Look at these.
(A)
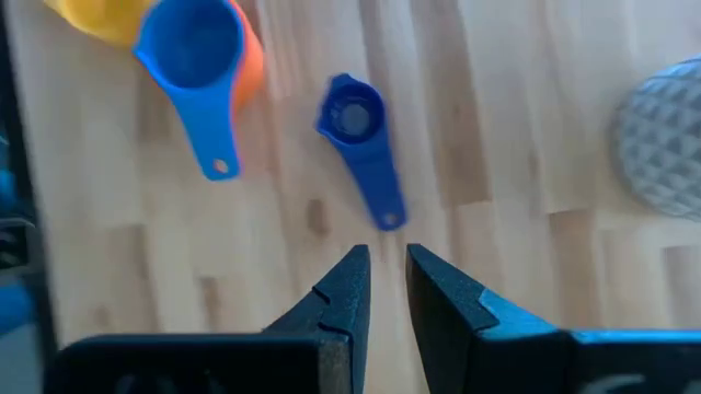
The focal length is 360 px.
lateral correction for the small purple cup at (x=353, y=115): Left
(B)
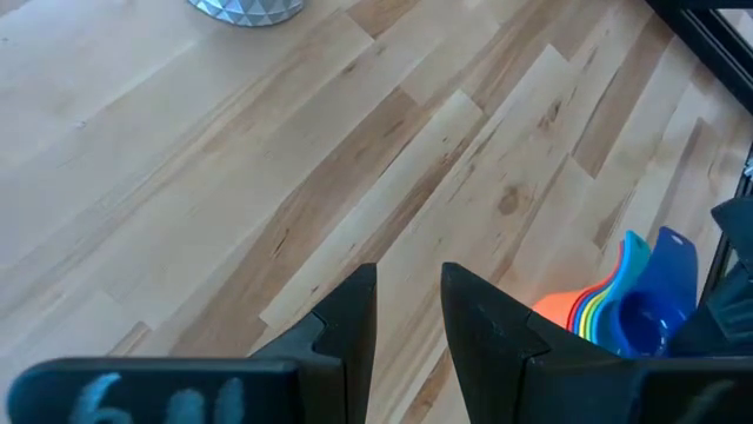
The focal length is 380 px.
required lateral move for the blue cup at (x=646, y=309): Right
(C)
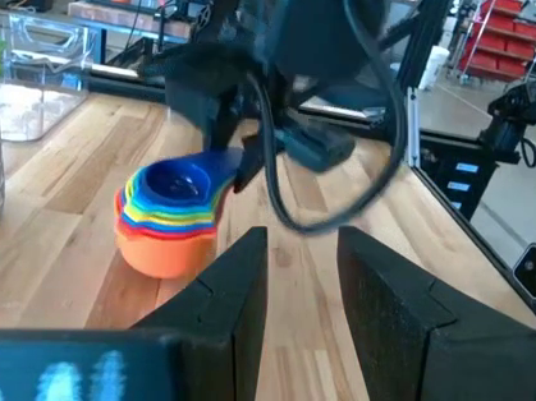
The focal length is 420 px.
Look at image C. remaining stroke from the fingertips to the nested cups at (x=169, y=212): 174 mm
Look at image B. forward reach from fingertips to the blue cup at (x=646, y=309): 157 mm
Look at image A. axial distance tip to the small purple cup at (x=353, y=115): 212 mm
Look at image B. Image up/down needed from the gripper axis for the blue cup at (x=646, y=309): Down
